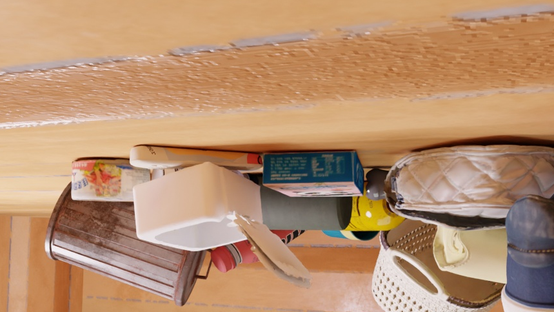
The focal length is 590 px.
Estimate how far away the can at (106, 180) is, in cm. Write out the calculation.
Opposite edges: (71, 179), (150, 179)
Physical size across the view ~ 8.8 cm
Size in the image = 150 - 71 = 79 px
Distance from the camera = focal length * physical size / size in the image = 590 * 8.8 / 79 = 65.7 cm
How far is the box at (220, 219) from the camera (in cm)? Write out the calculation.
Opposite edges: (134, 222), (310, 273)
Physical size across the view ~ 17.3 cm
Size in the image = sqrt((310 - 134)**2 + (273 - 222)**2) = 183 px
Distance from the camera = focal length * physical size / size in the image = 590 * 17.3 / 183 = 55.8 cm
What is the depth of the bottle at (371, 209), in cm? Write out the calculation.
Opposite edges: (350, 218), (404, 218)
Physical size across the view ~ 7.6 cm
Size in the image = 404 - 350 = 54 px
Distance from the camera = focal length * physical size / size in the image = 590 * 7.6 / 54 = 83.0 cm
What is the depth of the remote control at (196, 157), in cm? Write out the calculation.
Opposite edges: (129, 156), (262, 164)
Physical size across the view ~ 12.6 cm
Size in the image = sqrt((262 - 129)**2 + (164 - 156)**2) = 133 px
Distance from the camera = focal length * physical size / size in the image = 590 * 12.6 / 133 = 55.9 cm
